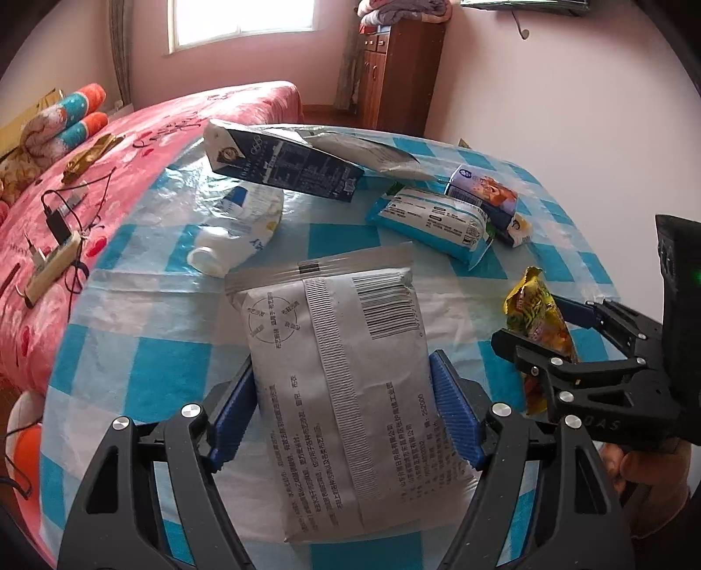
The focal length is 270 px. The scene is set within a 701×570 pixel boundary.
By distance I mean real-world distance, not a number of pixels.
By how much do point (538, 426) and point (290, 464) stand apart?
92 mm

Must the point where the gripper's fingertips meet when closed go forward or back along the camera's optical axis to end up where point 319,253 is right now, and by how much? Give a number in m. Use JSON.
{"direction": "forward", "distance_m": 0.067}

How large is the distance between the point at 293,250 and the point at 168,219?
0.13 metres

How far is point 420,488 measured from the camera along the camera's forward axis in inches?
3.55

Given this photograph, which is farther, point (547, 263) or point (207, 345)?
point (547, 263)

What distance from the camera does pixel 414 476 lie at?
0.09m

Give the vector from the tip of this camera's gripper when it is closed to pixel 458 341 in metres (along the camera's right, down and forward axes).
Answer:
(0.073, 0.002, 0.033)

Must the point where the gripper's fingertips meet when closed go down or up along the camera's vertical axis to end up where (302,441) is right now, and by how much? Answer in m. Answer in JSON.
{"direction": "down", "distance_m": 0.025}

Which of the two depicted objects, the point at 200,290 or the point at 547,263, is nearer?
the point at 200,290

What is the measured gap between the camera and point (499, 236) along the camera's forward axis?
0.768 feet

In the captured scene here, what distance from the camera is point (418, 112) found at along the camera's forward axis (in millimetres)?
1331

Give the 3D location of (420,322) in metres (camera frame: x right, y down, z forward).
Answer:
(0.032, 0.016, 0.115)

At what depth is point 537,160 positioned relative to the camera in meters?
0.60

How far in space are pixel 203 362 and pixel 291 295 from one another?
7.6 centimetres

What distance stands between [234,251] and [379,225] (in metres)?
0.12

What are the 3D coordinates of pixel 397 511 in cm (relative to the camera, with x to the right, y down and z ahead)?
(2.3, 10.0, 8.6)

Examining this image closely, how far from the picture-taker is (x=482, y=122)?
0.85 meters

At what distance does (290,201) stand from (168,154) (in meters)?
0.56

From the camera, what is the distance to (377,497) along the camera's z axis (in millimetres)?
86

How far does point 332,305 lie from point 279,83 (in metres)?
1.61

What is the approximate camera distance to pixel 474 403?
0.08m

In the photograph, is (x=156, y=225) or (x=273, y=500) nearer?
(x=273, y=500)

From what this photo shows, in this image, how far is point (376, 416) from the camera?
9.6 centimetres

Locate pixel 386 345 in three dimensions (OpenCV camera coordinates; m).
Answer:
(0.016, 0.024, 0.107)

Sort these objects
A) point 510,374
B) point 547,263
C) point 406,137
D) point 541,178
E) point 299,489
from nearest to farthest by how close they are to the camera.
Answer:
point 299,489 → point 510,374 → point 547,263 → point 406,137 → point 541,178

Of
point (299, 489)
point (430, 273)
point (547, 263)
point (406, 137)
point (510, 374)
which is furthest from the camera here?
point (406, 137)

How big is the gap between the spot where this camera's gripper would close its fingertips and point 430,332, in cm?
6.6
